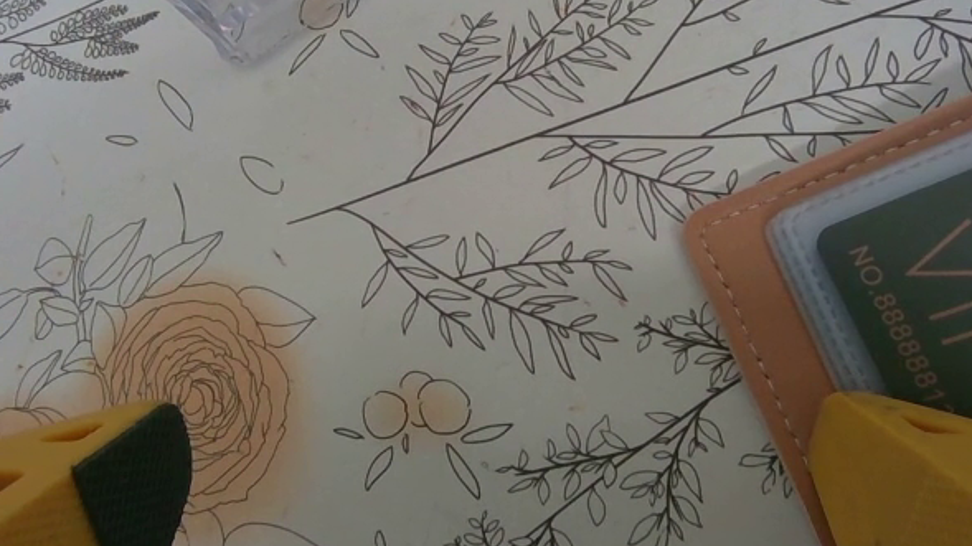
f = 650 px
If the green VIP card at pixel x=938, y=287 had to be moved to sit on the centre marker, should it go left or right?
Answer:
left
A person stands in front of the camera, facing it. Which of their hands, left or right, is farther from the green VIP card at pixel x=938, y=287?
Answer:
right
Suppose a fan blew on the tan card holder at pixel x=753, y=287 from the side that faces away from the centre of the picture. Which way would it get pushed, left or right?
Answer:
left
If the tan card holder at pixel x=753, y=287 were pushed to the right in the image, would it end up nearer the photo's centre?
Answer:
no
